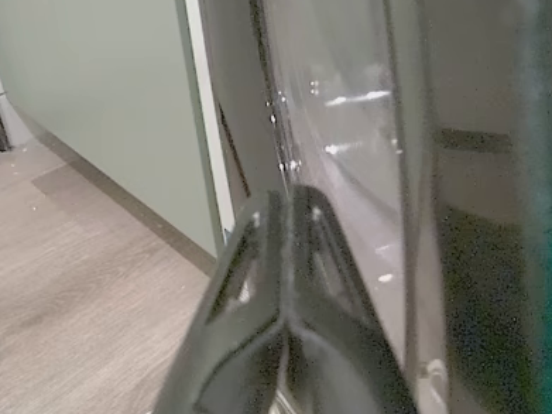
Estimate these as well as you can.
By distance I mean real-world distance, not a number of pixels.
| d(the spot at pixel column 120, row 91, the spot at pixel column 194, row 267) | 10.8 inches |
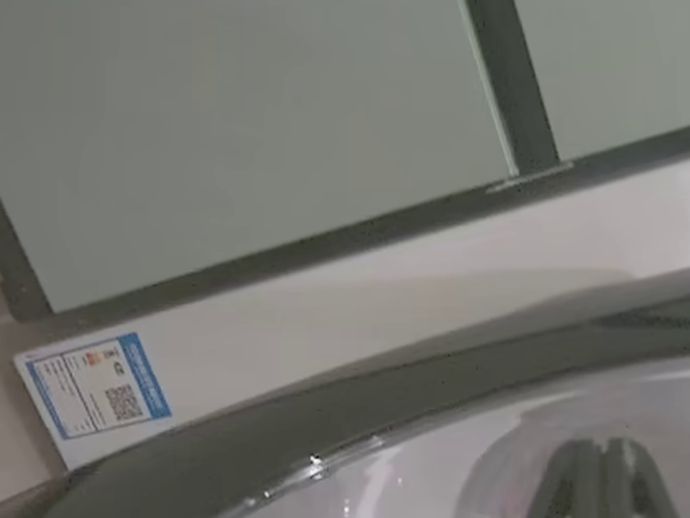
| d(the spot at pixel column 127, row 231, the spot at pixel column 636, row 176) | 14.3 inches |
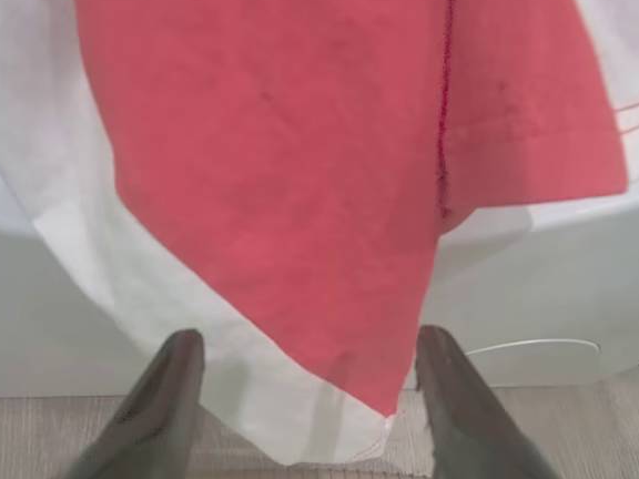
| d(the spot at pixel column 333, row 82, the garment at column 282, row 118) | 0.5 inches |
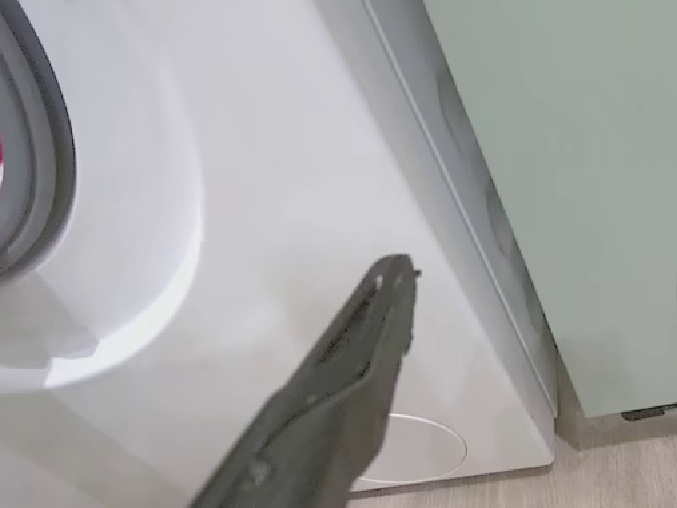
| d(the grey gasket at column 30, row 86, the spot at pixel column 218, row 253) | 4.6 inches |
